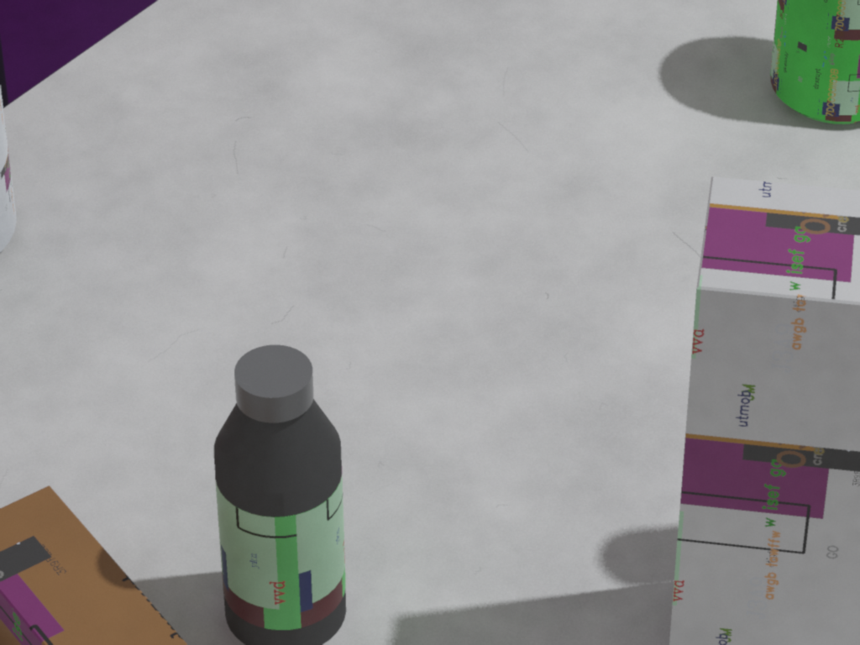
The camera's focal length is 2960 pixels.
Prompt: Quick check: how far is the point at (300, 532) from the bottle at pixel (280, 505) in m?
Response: roughly 0.02 metres

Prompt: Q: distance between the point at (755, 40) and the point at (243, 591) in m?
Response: roughly 0.48 metres

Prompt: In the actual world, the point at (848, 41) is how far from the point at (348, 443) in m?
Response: roughly 0.33 metres

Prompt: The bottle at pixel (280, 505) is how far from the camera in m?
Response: roughly 1.14 metres

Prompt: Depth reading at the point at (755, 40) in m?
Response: roughly 1.51 metres

